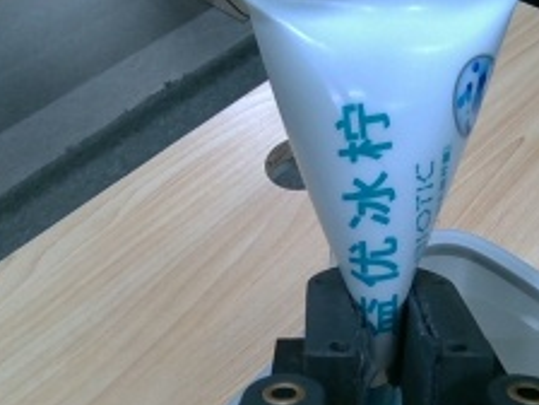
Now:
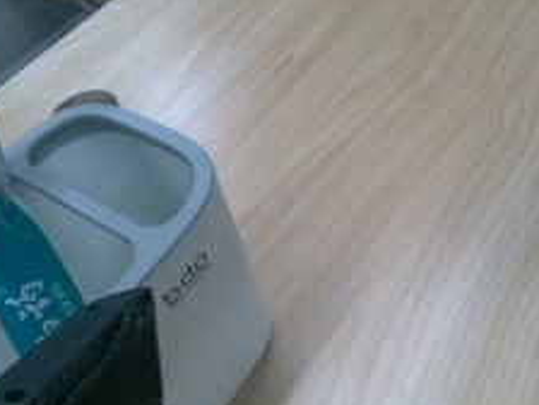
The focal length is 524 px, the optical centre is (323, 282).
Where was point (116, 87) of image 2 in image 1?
hidden
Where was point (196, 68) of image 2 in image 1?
hidden
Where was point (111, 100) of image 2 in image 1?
hidden
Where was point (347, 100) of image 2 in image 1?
out of view
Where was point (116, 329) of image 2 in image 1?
on the gripper
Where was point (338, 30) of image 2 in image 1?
out of view
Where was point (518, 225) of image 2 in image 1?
out of view
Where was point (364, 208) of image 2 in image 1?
out of view
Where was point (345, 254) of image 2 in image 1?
out of view
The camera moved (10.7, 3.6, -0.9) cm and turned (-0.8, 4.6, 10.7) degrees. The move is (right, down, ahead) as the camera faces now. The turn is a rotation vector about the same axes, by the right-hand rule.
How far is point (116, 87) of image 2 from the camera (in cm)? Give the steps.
In image 1: hidden, so can't triangulate
Depth by eye ≈ 36.8 cm
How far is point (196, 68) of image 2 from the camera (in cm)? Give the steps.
In image 1: hidden, so can't triangulate
Depth by eye ≈ 37.0 cm
